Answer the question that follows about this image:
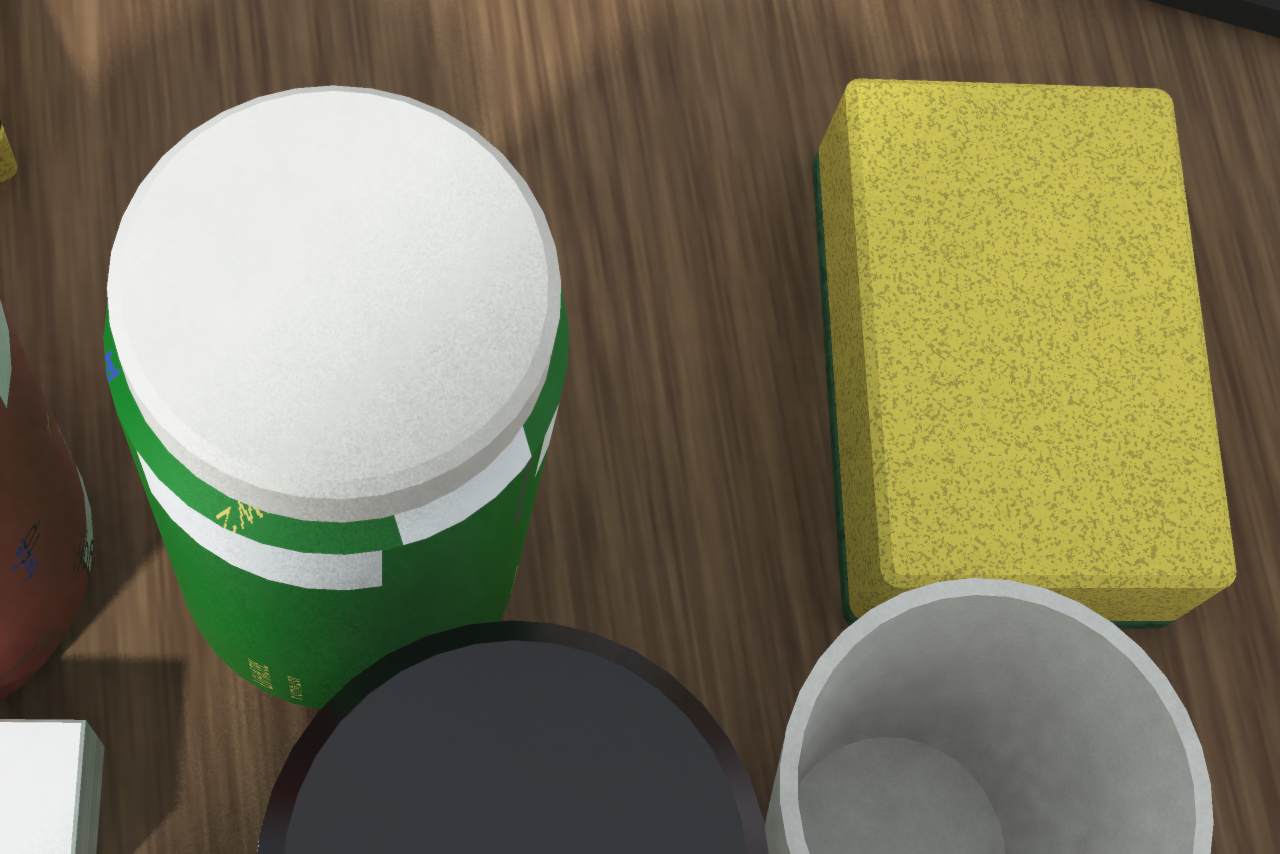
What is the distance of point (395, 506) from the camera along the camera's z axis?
0.909ft

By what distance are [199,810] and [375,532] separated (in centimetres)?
12.8

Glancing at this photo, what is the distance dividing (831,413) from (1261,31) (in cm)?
14.8

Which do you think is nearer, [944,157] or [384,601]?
[384,601]

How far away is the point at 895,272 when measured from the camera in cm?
40.3

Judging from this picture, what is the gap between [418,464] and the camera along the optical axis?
27.0cm

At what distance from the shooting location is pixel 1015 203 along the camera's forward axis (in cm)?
41.1

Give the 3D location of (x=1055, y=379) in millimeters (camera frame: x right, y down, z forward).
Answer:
(83, -10, 399)

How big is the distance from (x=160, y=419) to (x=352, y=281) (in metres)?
0.032

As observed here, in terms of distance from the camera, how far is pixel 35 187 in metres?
0.426

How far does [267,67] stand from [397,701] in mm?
200

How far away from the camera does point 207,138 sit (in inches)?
11.11

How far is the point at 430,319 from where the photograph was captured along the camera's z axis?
277 millimetres

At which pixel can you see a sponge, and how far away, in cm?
(1017, 348), 40.1 cm

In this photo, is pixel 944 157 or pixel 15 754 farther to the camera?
pixel 944 157

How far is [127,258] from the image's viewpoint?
0.901 ft

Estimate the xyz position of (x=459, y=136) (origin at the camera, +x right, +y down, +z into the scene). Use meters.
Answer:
(-0.026, -0.042, 0.287)

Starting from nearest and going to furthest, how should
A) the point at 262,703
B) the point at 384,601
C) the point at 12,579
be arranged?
the point at 384,601 → the point at 12,579 → the point at 262,703
